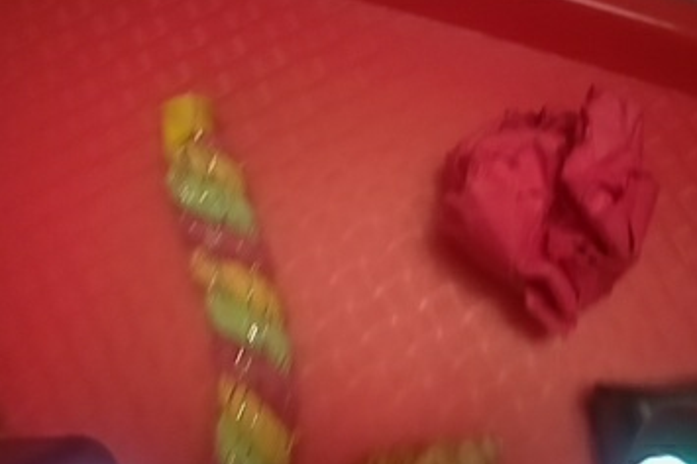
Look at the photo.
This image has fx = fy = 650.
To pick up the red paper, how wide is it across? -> 5.1 cm
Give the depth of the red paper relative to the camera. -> 14.4 cm
